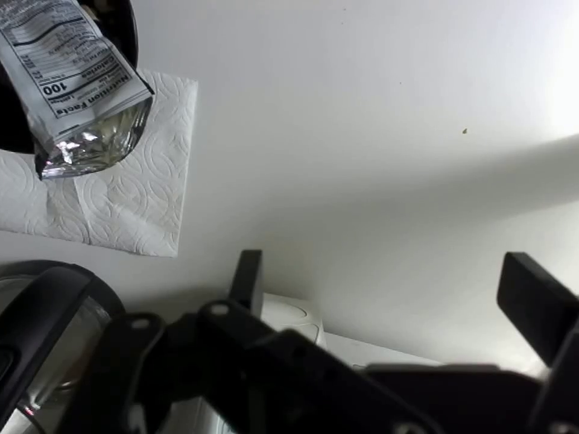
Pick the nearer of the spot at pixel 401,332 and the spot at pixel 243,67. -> The spot at pixel 243,67
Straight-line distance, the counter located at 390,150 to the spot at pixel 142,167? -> ~234 millimetres
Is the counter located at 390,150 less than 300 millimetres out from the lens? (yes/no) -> No
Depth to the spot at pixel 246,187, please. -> ~430 millimetres
